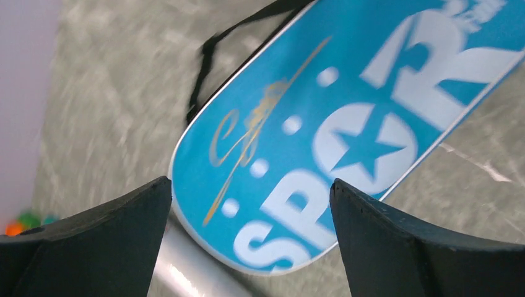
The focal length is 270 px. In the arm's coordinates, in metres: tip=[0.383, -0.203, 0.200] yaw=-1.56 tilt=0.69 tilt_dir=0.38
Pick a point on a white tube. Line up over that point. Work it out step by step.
White tube: at (188, 271)
Spot straight below the gripper: (298, 132)
Error right in the picture ≈ -0.149 m
Error up in the picture ≈ -0.212 m
Picture right, in the arm's axes = (cos(yaw), sin(yaw)) = (cos(-1.56), sin(-1.56)) = (0.011, -1.000)
Picture up, in the arm's axes = (-sin(yaw), cos(yaw)) = (1.000, 0.011)
Move = error right · picture right + error up · picture up = -0.149 · (0.011, -1.000) + (-0.212) · (1.000, 0.011) = (-0.214, 0.147) m
Goal = tip + move = (0.383, -0.203) + (-0.214, 0.147) = (0.169, -0.056) m
Distance to move = √((-0.214)² + 0.147²) = 0.260 m
Lined up already (within 0.02 m)? 0.260 ≥ 0.02, so no
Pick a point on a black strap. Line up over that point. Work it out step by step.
Black strap: at (263, 13)
Spot straight below the gripper: (298, 132)
Error right in the picture ≈ -0.049 m
Error up in the picture ≈ 0.128 m
Picture right, in the arm's axes = (cos(yaw), sin(yaw)) = (cos(-1.56), sin(-1.56)) = (0.011, -1.000)
Picture up, in the arm's axes = (-sin(yaw), cos(yaw)) = (1.000, 0.011)
Move = error right · picture right + error up · picture up = -0.049 · (0.011, -1.000) + 0.128 · (1.000, 0.011) = (0.127, 0.050) m
Goal = tip + move = (0.383, -0.203) + (0.127, 0.050) = (0.510, -0.153) m
Distance to move = √(0.127² + 0.050²) = 0.136 m
Lined up already (within 0.02 m)? 0.136 ≥ 0.02, so no
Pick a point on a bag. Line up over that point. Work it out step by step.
Bag: at (373, 71)
Spot straight below the gripper: (298, 132)
Error right in the picture ≈ 0.070 m
Error up in the picture ≈ 0.065 m
Picture right, in the arm's axes = (cos(yaw), sin(yaw)) = (cos(-1.56), sin(-1.56)) = (0.011, -1.000)
Picture up, in the arm's axes = (-sin(yaw), cos(yaw)) = (1.000, 0.011)
Move = error right · picture right + error up · picture up = 0.070 · (0.011, -1.000) + 0.065 · (1.000, 0.011) = (0.066, -0.069) m
Goal = tip + move = (0.383, -0.203) + (0.066, -0.069) = (0.449, -0.272) m
Distance to move = √(0.066² + (-0.069)²) = 0.095 m
Lined up already (within 0.02 m)? 0.095 ≥ 0.02, so no
